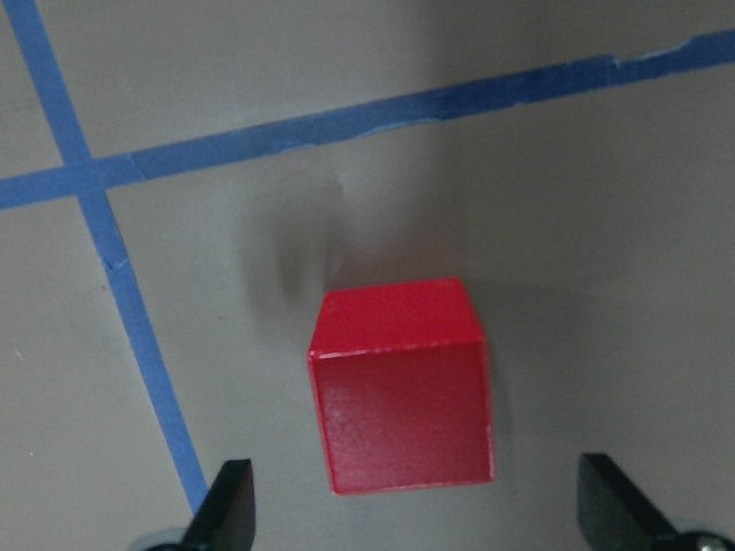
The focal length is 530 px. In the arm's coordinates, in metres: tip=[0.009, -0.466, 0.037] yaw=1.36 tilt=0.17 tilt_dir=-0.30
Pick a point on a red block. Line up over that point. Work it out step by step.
Red block: at (396, 350)
Going straight down, the gripper lands at: (411, 468)
Offset right in the picture ≈ -0.004 m
Offset up in the picture ≈ 0.041 m
Picture right, in the arm's axes = (cos(yaw), sin(yaw)) = (cos(1.36), sin(1.36)) = (0.209, 0.978)
Picture up, in the arm's axes = (-sin(yaw), cos(yaw)) = (-0.978, 0.209)
Move = offset right * picture right + offset up * picture up = -0.004 * (0.209, 0.978) + 0.041 * (-0.978, 0.209) = (-0.041, 0.005) m
Goal = tip + move = (0.009, -0.466) + (-0.041, 0.005) = (-0.032, -0.461) m
Distance to move = sqrt((-0.041)^2 + 0.005^2) = 0.041 m
Lined up before moving (within 0.02 m)? 0.041 >= 0.02, so no
